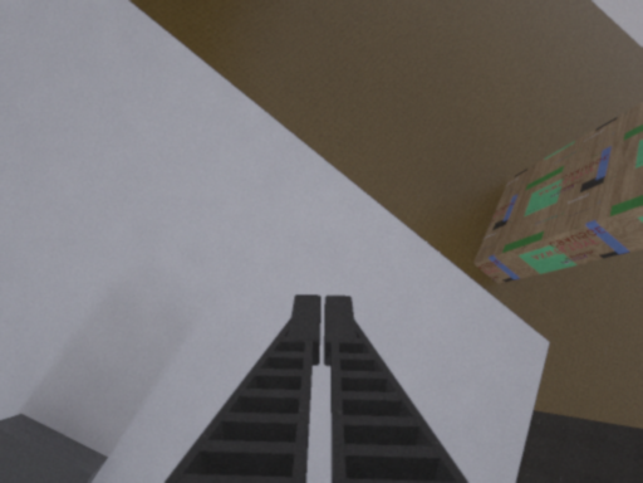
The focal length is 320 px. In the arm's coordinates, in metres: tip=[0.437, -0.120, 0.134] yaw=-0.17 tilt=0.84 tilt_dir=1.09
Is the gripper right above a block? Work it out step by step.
Block: pixel (43, 454)
Spot straight below the gripper: (258, 332)
Gap right in the image ≈ -0.116 m
Gap up in the image ≈ -0.072 m
Image right, in the arm's axes = (cos(yaw), sin(yaw)) = (cos(-0.17), sin(-0.17)) = (0.986, -0.169)
Image up, in the arm's axes = (-sin(yaw), cos(yaw)) = (0.169, 0.986)
Move = gap right × image right + gap up × image up = -0.116 × (0.986, -0.169) + (-0.072) × (0.169, 0.986) = (-0.127, -0.051) m
Target = tip + move = (0.437, -0.120) + (-0.127, -0.051) = (0.310, -0.171) m
Distance to move = √((-0.127)² + (-0.051)²) = 0.137 m
Lined up (within 0.02 m)? 0.137 ≥ 0.02, so no
